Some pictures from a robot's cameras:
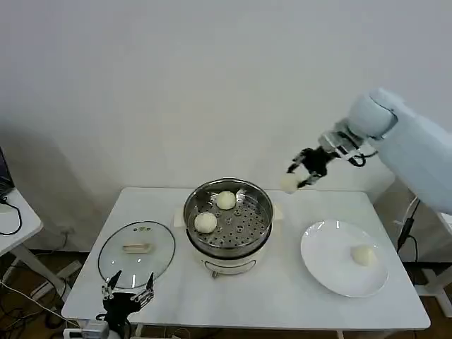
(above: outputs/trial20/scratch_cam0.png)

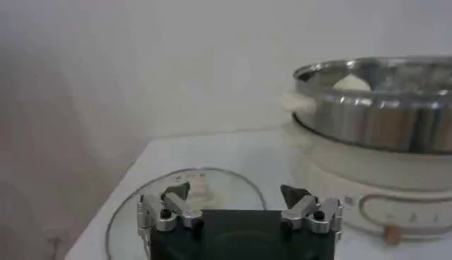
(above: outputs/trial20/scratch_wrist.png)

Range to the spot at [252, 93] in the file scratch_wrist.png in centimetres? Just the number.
69.9
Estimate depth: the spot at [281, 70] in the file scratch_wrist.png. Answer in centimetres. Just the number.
66.5
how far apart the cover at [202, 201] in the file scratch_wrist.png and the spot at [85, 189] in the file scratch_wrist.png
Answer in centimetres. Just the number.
70.7
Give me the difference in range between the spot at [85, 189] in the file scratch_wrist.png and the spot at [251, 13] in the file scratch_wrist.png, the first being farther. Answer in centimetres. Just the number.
29.1
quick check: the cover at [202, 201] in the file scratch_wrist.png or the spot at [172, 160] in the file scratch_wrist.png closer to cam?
cover at [202, 201] in the file scratch_wrist.png
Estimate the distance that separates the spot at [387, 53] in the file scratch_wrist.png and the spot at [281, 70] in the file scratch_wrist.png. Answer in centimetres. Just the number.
28.3
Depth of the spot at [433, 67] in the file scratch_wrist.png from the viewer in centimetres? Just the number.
41.8
